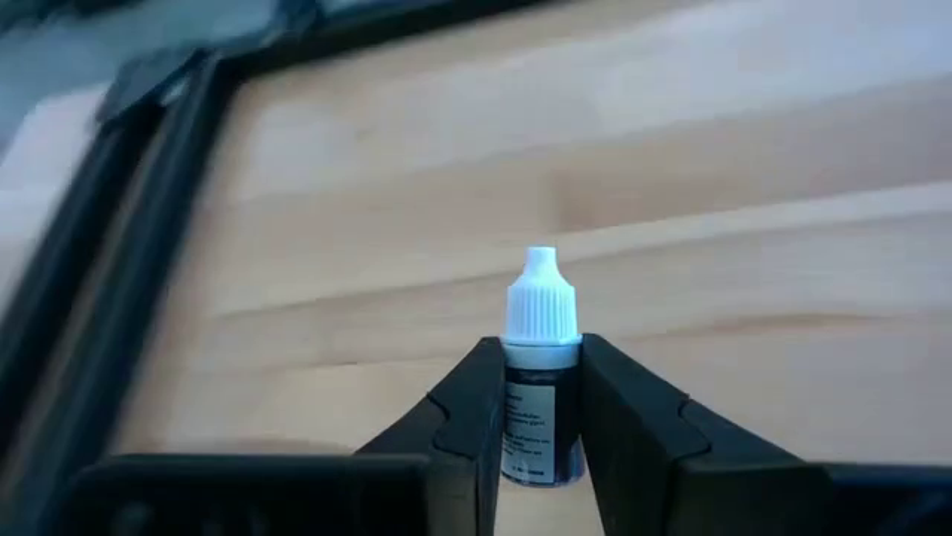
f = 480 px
What's the depth to the white cap? I need it in metres.
It's roughly 0.096 meters from the lens.
What's the depth to the small bottle? I need it in metres.
It's roughly 0.093 meters from the lens.
Is the white cap's width under 0.033 meters? Answer yes or no.
Yes.
